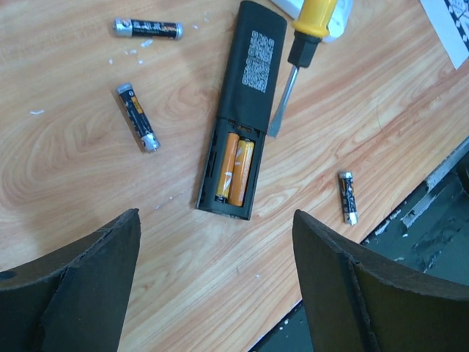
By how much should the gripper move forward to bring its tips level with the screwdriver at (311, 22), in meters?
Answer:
0.072m
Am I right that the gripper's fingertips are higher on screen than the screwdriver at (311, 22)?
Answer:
No
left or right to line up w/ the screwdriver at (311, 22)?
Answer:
Right
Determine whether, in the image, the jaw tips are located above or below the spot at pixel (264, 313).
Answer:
Above
